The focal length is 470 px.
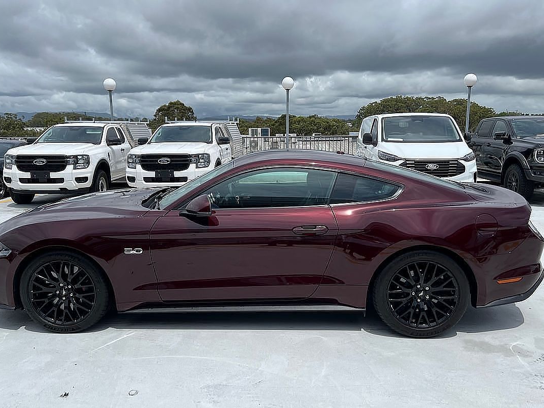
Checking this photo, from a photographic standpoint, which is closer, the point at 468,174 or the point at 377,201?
the point at 377,201

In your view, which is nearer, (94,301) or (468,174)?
(94,301)

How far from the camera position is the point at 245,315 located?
4.01m

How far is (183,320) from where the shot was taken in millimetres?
3943

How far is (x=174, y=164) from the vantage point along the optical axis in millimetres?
9242

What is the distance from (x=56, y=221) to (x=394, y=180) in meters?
2.62

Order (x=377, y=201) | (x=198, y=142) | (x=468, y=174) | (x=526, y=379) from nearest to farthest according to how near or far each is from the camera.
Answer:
(x=526, y=379), (x=377, y=201), (x=468, y=174), (x=198, y=142)

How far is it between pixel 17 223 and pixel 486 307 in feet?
12.8

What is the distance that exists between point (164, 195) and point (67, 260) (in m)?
0.95

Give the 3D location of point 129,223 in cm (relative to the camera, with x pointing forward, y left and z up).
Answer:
(353, 107, -15)

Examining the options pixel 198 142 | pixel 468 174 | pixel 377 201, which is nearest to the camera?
pixel 377 201

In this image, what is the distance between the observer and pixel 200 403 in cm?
277

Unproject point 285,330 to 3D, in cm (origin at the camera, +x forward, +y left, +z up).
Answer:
(373, -11, -100)

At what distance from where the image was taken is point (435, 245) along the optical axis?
3.43m

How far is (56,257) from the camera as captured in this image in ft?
11.6

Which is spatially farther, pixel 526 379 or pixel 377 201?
pixel 377 201

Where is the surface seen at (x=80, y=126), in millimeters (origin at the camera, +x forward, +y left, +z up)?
(10964, 4489, 1821)

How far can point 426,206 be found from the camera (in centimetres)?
354

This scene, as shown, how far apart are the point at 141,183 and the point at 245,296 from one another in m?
6.34

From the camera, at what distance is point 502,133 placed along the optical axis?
1039 cm

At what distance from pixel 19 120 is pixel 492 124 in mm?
44710

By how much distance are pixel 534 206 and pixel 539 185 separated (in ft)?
1.39

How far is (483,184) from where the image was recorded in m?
4.56
